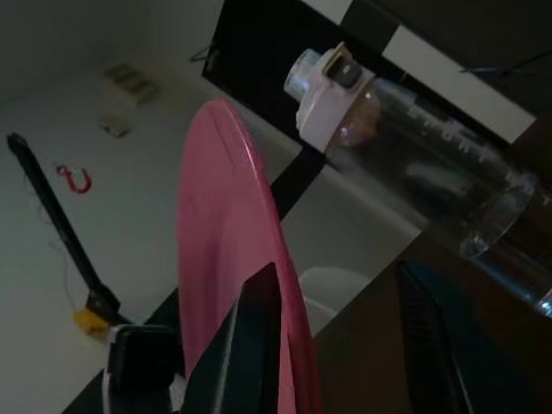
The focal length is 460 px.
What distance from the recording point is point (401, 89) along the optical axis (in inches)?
10.67

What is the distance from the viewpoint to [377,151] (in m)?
0.269

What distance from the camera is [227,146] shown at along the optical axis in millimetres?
173

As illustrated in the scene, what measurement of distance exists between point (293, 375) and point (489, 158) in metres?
0.226

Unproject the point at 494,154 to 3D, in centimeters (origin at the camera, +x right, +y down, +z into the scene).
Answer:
(13.0, -3.1, 26.8)

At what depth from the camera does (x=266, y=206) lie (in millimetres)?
116

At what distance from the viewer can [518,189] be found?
0.263 metres

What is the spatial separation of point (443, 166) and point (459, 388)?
0.215m

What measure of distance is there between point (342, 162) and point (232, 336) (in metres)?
0.219

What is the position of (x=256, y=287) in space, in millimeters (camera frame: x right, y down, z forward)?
(-4, 16, 93)

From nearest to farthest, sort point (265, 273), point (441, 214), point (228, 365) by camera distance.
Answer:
point (228, 365), point (265, 273), point (441, 214)

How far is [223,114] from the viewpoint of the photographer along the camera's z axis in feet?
0.545

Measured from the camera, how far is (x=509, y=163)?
0.268 m

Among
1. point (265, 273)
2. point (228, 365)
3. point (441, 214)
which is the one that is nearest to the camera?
point (228, 365)

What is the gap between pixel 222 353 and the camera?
77 millimetres

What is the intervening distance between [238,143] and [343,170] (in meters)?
0.153

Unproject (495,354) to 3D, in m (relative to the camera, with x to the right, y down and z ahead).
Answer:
(0.036, 0.024, 0.073)

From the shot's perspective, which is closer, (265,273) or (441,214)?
(265,273)

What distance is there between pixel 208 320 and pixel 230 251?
0.178 feet

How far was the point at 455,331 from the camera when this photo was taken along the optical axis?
0.077 meters

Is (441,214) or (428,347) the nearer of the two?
(428,347)

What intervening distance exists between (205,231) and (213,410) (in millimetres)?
153

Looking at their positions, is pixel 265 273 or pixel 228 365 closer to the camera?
pixel 228 365
